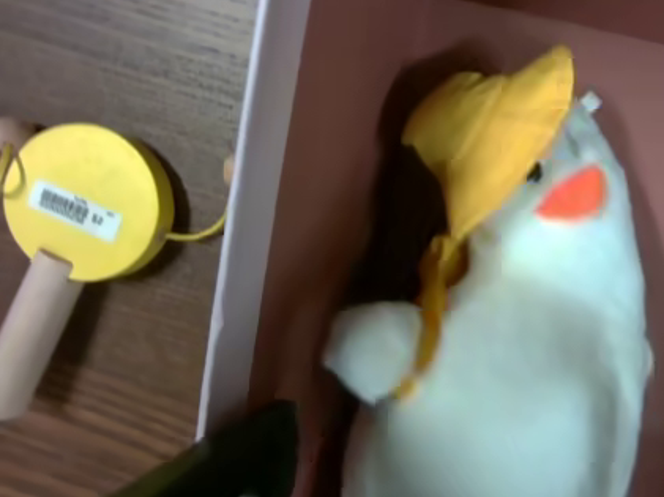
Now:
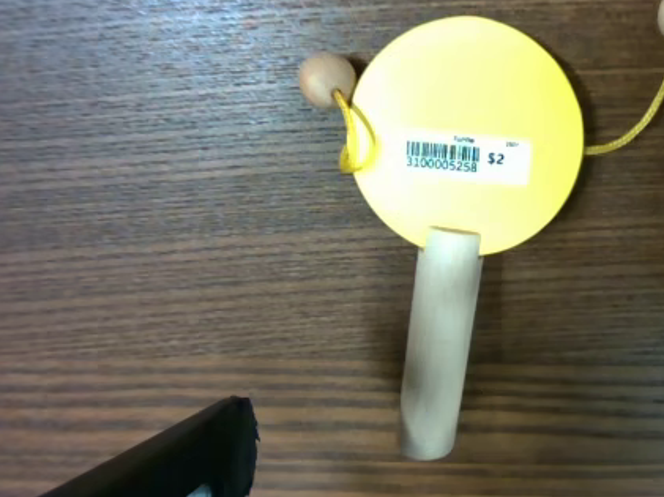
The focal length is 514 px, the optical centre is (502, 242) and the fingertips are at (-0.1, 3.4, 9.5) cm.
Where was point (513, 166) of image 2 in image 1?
[106, 228]
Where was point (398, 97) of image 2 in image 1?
[47, 160]
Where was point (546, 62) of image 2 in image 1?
[145, 172]
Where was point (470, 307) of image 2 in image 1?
[56, 310]
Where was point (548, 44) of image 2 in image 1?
[170, 163]
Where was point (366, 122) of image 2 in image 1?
[22, 168]
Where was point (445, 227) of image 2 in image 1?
[49, 252]
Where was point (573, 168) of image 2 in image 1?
[144, 241]
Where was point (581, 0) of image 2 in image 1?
[196, 143]
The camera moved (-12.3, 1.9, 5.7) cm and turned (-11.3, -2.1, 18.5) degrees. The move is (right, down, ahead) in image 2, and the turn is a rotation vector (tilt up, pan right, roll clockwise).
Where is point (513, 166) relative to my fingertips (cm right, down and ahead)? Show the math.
In image 1: (106, 228)
Lens distortion: small
With the camera's turn undone = (106, 228) rotated by (11.3, 2.1, -18.5) degrees = (134, 250)
Disparity in x = 134 - 513 = -379 px
Pixels from centre = 134 - 502 = -368 px
Depth = (focal length * move right - pixels from centre * move ahead) / disparity = (514 * (-12.3) - (-368) * 5.7) / (-379) = (-6322.2 - (-2097.6)) / (-379) = -4224.6 / (-379) = 11.1 cm
Right of the camera = (x - centre x) * depth / focal length = (513 - 502) * 11.1 / 514 = 0.2 cm
Down from the camera = (y - centre y) * depth / focal length = (166 - 242) * 11.1 / 514 = -1.6 cm
Offset = (right, down, depth) - fingertips = (0.2, -1.6, 11.1) - (-0.1, 3.4, 9.5) = (0.3, -5.0, 1.6) cm
Between the fingers? no
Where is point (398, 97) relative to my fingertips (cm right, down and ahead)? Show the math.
In image 1: (47, 160)
Lens distortion: small
With the camera's turn undone = (47, 160) rotated by (11.3, 2.1, -18.5) degrees = (51, 206)
Disparity in x = 51 - 398 = -347 px
Pixels from centre = 51 - 502 = -451 px
Depth = (focal length * move right - pixels from centre * move ahead) / disparity = (514 * (-12.3) - (-451) * 5.7) / (-347) = (-6322.2 - (-2570.7)) / (-347) = -3751.5 / (-347) = 10.8 cm
Right of the camera = (x - centre x) * depth / focal length = (398 - 502) * 10.8 / 514 = -2.2 cm
Down from the camera = (y - centre y) * depth / focal length = (97 - 242) * 10.8 / 514 = -3.0 cm
Offset = (right, down, depth) - fingertips = (-2.2, -3.0, 10.8) - (-0.1, 3.4, 9.5) = (-2.1, -6.4, 1.3) cm
Between the fingers? no
